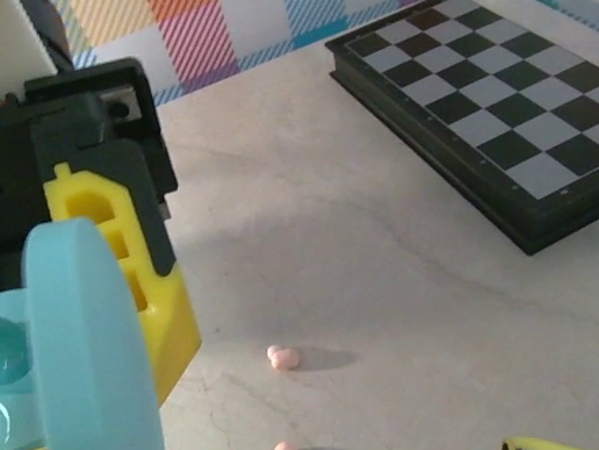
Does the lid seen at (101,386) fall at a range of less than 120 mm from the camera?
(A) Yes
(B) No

A

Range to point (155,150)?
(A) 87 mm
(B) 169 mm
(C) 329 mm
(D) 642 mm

B

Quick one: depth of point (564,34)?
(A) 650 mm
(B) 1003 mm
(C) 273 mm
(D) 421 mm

A

